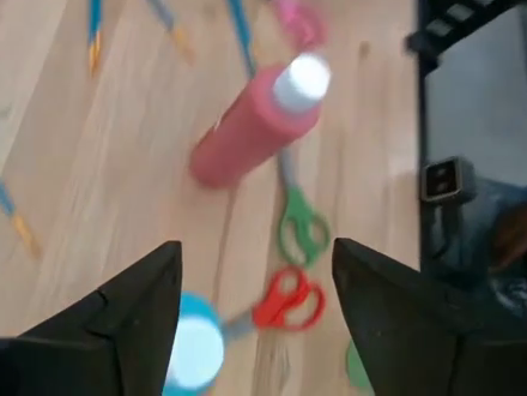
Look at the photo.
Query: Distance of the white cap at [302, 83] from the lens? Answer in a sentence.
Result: The image puts the white cap at [302, 83] at a depth of 22.0 cm.
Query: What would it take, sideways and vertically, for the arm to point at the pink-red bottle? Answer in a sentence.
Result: Centering the claw on the pink-red bottle means moving it 2.2 cm right and 1.4 cm up.
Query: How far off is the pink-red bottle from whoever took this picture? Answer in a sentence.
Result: The pink-red bottle lies at roughly 23.6 cm from the camera.
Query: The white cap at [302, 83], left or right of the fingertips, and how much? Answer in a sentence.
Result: The lateral shift required before the jaws line up with the white cap at [302, 83] is 3.7 cm right.
